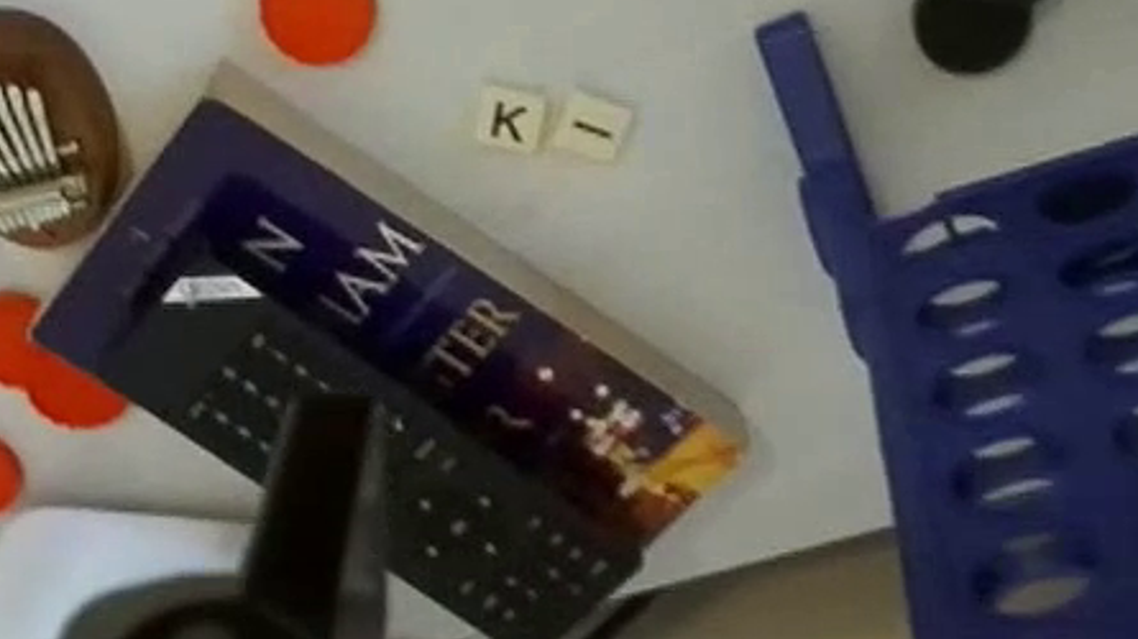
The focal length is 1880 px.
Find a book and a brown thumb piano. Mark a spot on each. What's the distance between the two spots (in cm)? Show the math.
Book: pixel (533, 338), depth ≈ 54.8 cm
Brown thumb piano: pixel (11, 129), depth ≈ 52.5 cm
Difference across the image ≈ 15.8 cm
Depth difference = 54.8 - 52.5 = 2.3 cm
Straight-line distance = √(difference across the image² + depth difference²) = √(15.8² + 2.3²) = 16.0 cm
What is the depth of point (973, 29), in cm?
51.0
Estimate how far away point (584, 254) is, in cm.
56.1
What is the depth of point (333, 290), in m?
0.535
